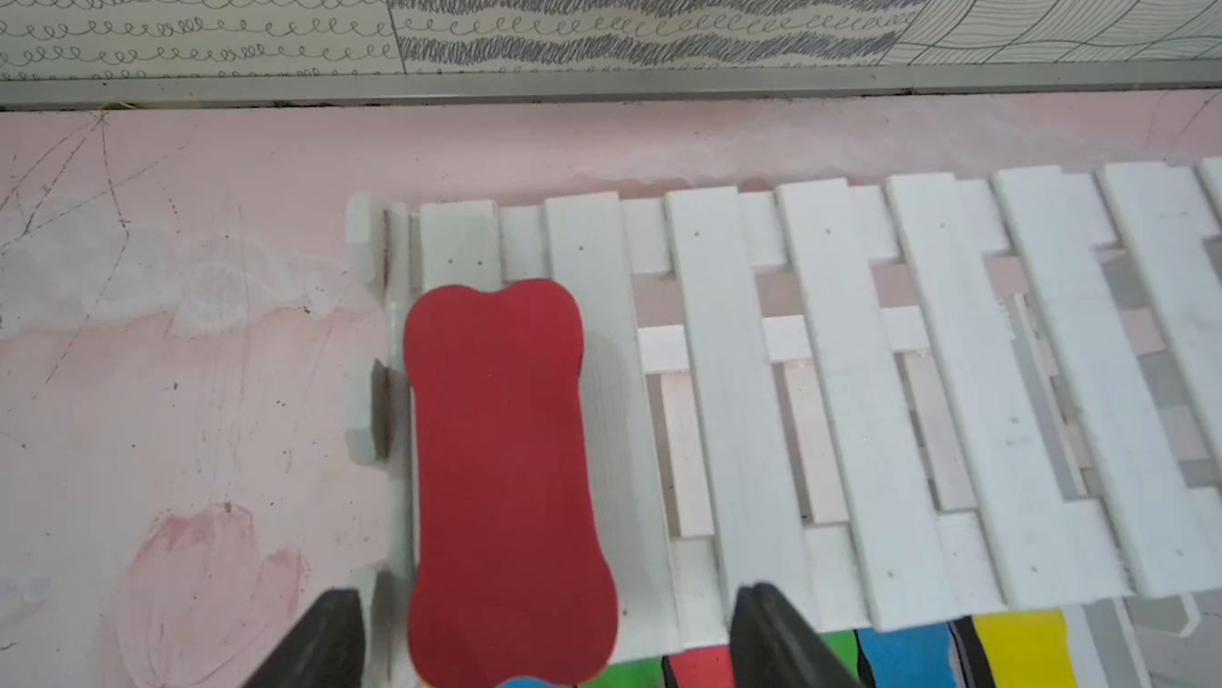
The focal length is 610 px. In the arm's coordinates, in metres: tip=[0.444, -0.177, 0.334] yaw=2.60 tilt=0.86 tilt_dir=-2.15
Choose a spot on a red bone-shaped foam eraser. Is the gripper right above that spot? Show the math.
Red bone-shaped foam eraser: pixel (497, 463)
Spot straight below the gripper: (545, 612)
Gap right in the image ≈ -0.010 m
Gap up in the image ≈ 0.024 m
Image right, in the arm's axes = (cos(yaw), sin(yaw)) = (cos(2.60), sin(2.60)) = (-0.857, 0.516)
Image up, in the arm's axes = (-sin(yaw), cos(yaw)) = (-0.516, -0.857)
Move = gap right × image right + gap up × image up = -0.010 × (-0.857, 0.516) + 0.024 × (-0.516, -0.857) = (-0.004, -0.026) m
Goal = tip + move = (0.444, -0.177) + (-0.004, -0.026) = (0.440, -0.203) m
Length of the move = √((-0.004)² + (-0.026)²) = 0.026 m
Lined up (within 0.02 m)? 0.026 ≥ 0.02, so no
